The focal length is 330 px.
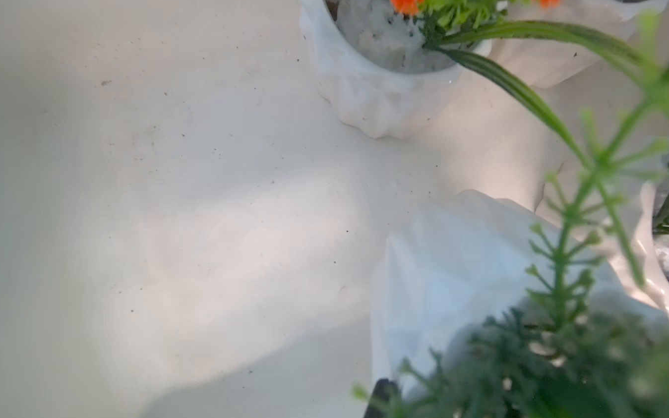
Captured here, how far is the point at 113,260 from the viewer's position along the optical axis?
0.206m

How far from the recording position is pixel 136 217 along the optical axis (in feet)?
0.675

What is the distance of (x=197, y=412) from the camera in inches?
8.00

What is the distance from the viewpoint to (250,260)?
0.202 meters

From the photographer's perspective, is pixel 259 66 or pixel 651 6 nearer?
pixel 651 6

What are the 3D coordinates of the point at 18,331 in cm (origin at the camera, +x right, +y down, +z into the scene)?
(-16.0, 6.0, 21.0)

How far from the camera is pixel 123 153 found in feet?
0.677

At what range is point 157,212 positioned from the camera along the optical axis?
0.673ft

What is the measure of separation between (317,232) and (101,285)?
0.380ft

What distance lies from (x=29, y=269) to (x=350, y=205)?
17.1 centimetres

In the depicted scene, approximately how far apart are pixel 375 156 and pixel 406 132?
0.080 feet

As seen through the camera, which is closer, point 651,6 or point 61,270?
point 651,6

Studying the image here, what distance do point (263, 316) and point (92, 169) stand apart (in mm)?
116

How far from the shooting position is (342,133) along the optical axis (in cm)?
20.2

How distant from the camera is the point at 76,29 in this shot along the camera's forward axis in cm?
20.5

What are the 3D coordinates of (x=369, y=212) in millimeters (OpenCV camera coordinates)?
(23, 2, 201)

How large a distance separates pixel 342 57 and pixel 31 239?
0.191 m

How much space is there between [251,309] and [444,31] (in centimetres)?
16.6

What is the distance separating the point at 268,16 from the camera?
201 millimetres

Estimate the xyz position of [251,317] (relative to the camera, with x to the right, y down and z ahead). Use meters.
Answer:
(-0.044, 0.057, 0.202)

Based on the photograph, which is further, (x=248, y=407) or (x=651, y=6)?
(x=248, y=407)
